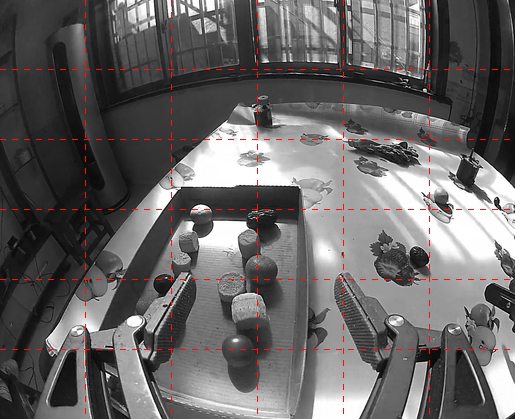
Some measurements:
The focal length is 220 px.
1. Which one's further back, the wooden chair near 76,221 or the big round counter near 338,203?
wooden chair
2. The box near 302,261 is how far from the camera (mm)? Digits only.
239
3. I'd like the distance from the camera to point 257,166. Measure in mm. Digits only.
466
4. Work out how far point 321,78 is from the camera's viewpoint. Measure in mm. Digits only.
1098
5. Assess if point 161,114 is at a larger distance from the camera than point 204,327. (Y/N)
Y
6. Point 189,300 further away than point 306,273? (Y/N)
N
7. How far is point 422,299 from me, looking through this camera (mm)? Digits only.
197
